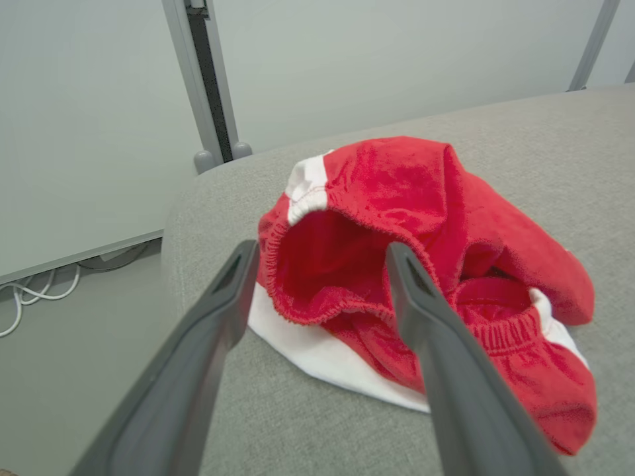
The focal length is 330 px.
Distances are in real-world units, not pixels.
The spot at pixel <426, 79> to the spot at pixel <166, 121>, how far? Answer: 23.6 inches.
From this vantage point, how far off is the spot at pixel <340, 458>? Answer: 6.2 inches.
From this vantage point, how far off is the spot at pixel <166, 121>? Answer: 23.9 inches.
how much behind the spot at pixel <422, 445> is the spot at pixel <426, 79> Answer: 24.2 inches.
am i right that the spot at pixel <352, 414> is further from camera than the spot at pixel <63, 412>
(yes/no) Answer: No.
